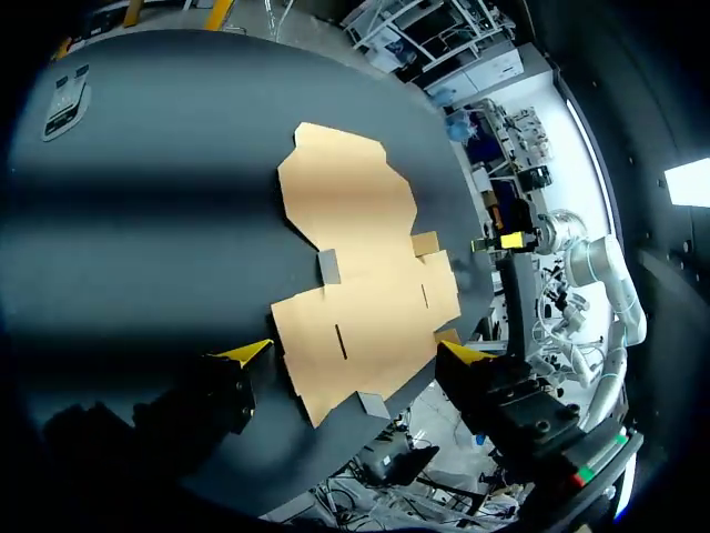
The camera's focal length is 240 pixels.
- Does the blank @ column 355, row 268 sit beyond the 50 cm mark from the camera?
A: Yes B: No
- B
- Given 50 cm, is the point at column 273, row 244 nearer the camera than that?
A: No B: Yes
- B
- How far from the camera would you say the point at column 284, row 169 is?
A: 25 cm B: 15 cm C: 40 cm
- A
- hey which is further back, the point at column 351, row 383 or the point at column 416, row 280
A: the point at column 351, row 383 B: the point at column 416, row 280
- B
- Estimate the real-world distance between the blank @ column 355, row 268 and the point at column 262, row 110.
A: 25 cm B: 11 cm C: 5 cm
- A
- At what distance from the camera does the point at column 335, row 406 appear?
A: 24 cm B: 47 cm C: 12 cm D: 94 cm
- A
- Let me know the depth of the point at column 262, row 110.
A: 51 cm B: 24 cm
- B
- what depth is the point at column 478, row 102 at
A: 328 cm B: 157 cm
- A
